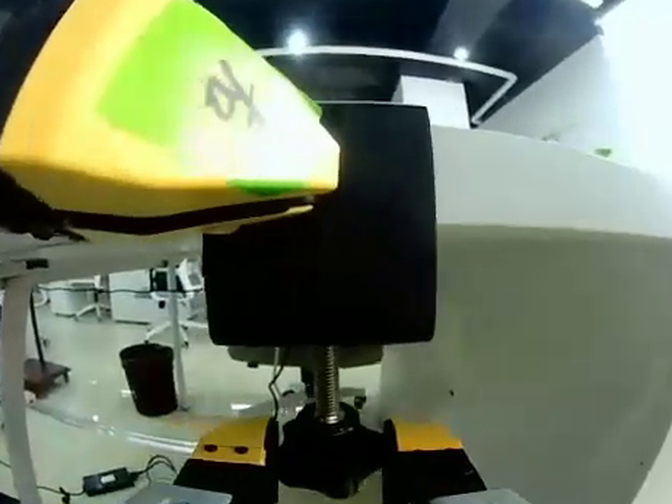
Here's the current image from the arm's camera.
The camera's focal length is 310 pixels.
Estimate the distance that separates the black knob located at <331, 447> and the spot at <172, 283>. Use m.

1.09

What distance separates the spot at <551, 105> from the camera? Use m.

2.36

closer one? the spot at <474, 70> / the black knob located at <331, 447>

black knob located at <331, 447>

Under 1 m from the camera, the spot at <80, 334>?

No.

